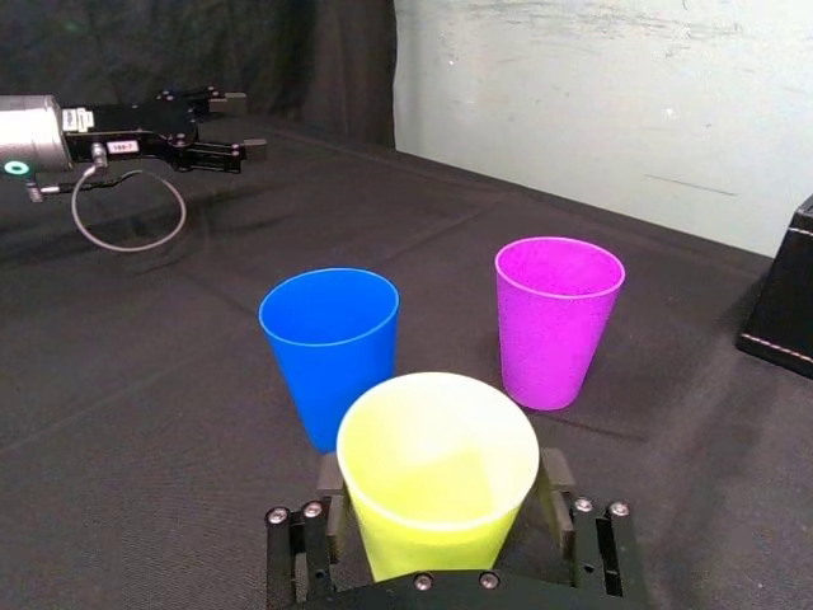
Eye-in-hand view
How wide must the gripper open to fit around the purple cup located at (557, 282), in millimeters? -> 53 mm
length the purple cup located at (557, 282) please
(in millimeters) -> 93 mm
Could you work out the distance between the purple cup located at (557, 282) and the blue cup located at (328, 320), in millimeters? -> 133 mm
